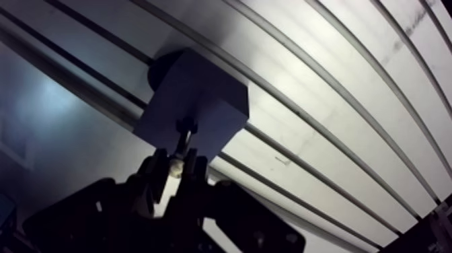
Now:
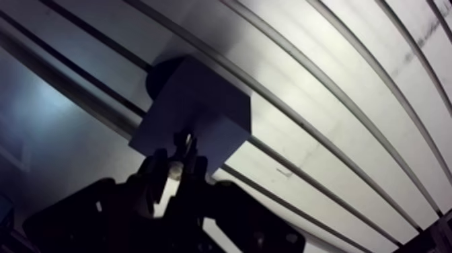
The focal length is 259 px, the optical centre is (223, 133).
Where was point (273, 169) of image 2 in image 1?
[271, 157]
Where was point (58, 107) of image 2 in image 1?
[63, 103]
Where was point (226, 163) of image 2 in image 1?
[223, 150]
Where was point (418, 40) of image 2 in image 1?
[405, 29]
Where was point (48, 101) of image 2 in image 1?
[53, 97]
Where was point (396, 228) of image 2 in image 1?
[396, 217]
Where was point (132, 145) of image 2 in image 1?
[135, 132]
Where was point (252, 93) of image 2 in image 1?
[249, 83]
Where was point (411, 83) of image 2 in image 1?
[401, 70]
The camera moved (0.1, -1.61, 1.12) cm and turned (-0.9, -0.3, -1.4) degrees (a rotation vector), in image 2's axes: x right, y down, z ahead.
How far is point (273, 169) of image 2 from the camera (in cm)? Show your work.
Match in image 1: (271, 157)
Lens distortion: small
Corrected for the turn = (271, 157) rotated by (0.9, 0.3, 1.4) degrees = (272, 154)
Disparity in y = 154 - 169 = -15 px
Pixels from centre = 154 - 133 = 21 px
Depth = (focal length · move down - pixels from centre · move ahead) / disparity = (259 · (-1.61) - 21 · 1.12) / (-15) = (-416.99 - 23.52) / (-15) = -440.51 / (-15) = 29.4 cm
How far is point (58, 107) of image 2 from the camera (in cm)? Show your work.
Match in image 1: (63, 103)
Lens distortion: too large to triangulate
Estimated depth ≈ 26.2 cm
